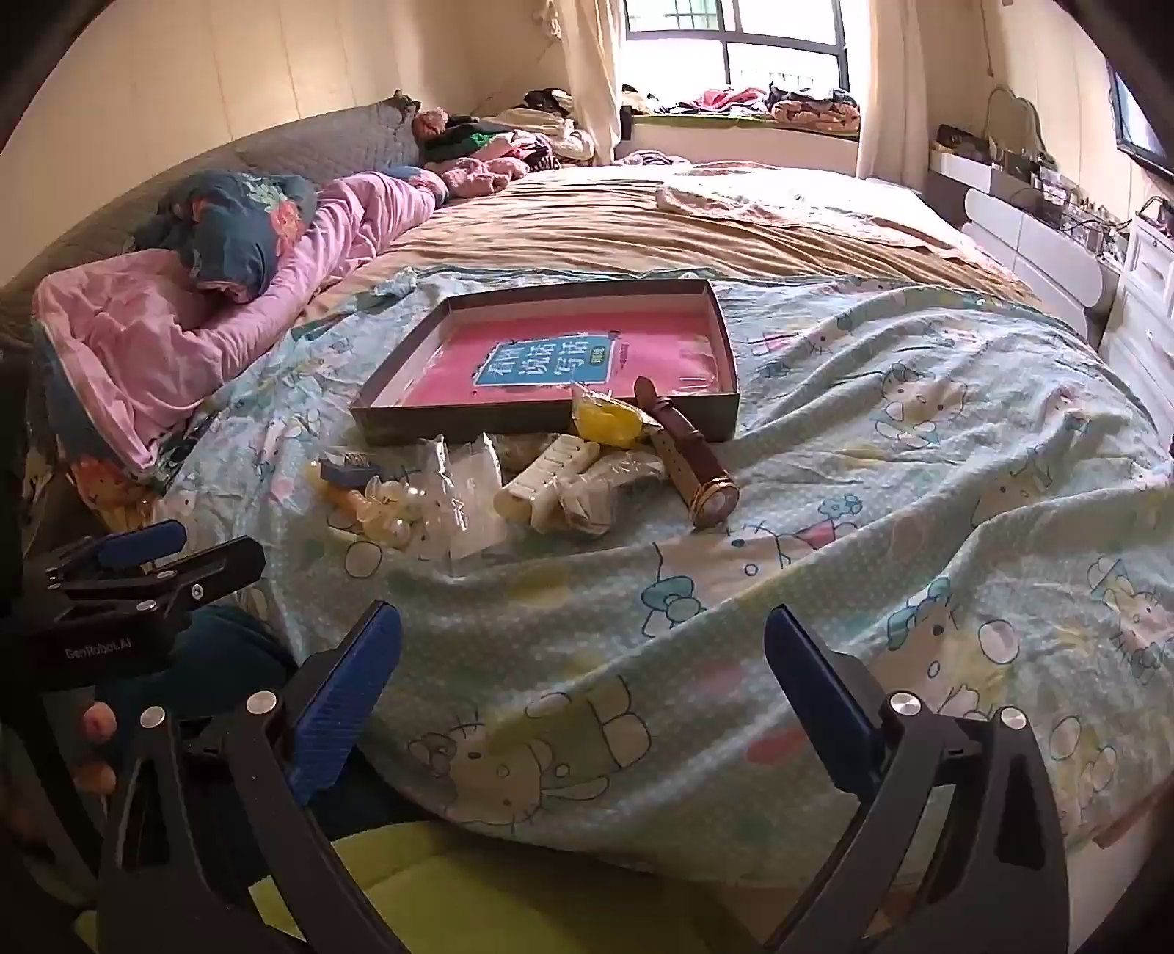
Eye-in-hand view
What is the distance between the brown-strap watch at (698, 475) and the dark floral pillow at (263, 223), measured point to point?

772 millimeters

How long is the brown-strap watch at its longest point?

82 millimeters

